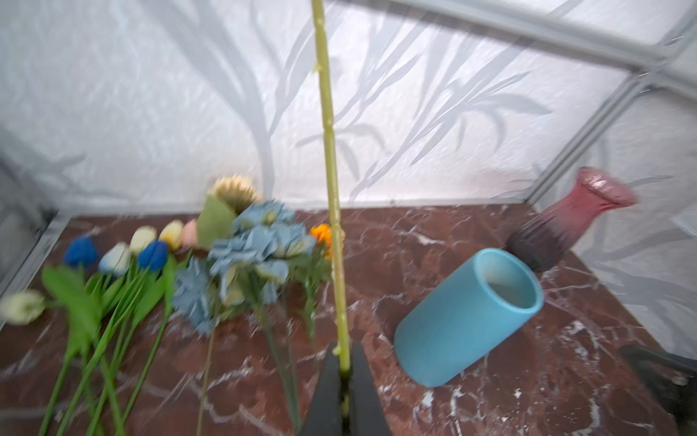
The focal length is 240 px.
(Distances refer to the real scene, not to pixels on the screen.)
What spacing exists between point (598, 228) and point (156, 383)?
3.260 feet

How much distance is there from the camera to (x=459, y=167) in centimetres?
65.1

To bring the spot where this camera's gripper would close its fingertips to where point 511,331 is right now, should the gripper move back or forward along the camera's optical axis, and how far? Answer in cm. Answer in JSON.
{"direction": "forward", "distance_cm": 15.4}

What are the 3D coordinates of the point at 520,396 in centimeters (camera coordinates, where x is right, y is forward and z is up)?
(27.8, 39.0, -26.8)

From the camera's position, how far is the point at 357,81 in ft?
1.433

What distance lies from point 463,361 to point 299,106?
444 mm

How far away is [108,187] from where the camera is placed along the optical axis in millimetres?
457

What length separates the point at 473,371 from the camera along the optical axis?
0.401m

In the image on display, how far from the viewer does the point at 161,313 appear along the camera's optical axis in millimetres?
362

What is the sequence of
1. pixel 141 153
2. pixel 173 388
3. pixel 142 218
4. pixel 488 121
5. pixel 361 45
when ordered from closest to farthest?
1. pixel 173 388
2. pixel 361 45
3. pixel 141 153
4. pixel 142 218
5. pixel 488 121

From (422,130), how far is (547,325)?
451mm

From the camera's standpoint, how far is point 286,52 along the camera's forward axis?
1.243ft

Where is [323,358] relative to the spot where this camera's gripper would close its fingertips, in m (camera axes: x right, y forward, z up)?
(-0.036, 0.274, -0.147)

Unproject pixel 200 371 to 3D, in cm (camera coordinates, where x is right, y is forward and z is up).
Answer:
(-19.7, 32.7, -19.4)

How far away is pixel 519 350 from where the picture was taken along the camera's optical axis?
440mm

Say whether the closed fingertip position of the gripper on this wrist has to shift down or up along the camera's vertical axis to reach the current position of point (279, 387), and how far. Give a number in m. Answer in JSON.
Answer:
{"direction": "down", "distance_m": 0.167}

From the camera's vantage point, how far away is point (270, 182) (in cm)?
53.6

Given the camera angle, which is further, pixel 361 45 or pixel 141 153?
pixel 141 153

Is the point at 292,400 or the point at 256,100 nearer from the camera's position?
the point at 292,400

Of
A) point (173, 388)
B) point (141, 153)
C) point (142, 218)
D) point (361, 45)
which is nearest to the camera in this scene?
point (173, 388)

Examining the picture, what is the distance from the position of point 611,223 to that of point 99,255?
1112 millimetres

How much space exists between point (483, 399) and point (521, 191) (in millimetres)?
646

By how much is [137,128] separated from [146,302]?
262mm

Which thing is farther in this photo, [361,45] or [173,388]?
[361,45]

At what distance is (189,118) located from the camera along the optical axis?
40.9 cm

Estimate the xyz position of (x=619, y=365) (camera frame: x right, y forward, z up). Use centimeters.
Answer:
(51.9, 46.4, -26.4)

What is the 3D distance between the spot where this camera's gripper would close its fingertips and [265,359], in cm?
31.5
